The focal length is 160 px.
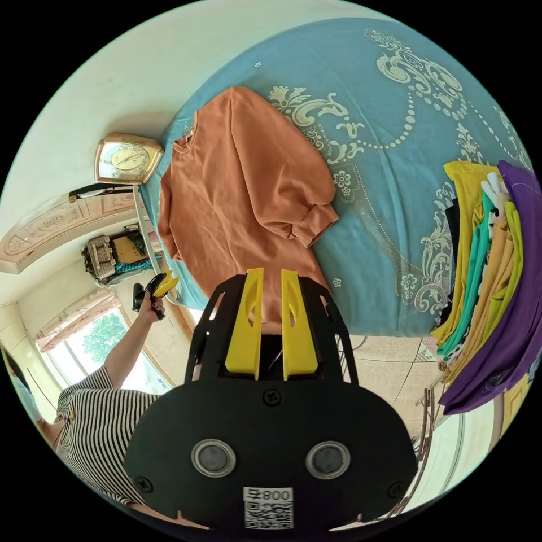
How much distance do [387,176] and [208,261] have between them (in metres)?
0.66

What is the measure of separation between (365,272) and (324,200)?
7.25 inches

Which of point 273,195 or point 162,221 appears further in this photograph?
point 162,221

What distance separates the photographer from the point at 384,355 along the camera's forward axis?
0.94 meters

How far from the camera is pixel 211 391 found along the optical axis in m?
0.04

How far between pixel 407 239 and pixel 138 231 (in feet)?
9.05

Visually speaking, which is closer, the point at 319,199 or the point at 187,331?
the point at 319,199

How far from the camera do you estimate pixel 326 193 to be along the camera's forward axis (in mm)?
285

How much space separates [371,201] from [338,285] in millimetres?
212

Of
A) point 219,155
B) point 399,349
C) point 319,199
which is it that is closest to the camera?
point 319,199

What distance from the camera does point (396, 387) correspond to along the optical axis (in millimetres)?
957

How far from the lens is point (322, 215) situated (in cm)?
30.9

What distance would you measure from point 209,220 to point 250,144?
0.32 meters

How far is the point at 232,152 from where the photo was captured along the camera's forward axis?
37.8 cm

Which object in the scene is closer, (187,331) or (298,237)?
(298,237)

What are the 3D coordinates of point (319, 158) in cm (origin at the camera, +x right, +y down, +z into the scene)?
(9.7, -25.0, 27.8)

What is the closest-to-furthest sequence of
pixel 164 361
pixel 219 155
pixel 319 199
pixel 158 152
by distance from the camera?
pixel 319 199, pixel 219 155, pixel 158 152, pixel 164 361

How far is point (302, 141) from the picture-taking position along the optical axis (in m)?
0.28

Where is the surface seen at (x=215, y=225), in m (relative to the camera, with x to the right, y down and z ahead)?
(-0.212, -0.180, 0.536)

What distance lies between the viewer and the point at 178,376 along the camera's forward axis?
2851mm

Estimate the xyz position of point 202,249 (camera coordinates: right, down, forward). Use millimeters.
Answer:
(-305, -111, 632)

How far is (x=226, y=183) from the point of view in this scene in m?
0.44

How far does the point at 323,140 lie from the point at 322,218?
0.19 metres
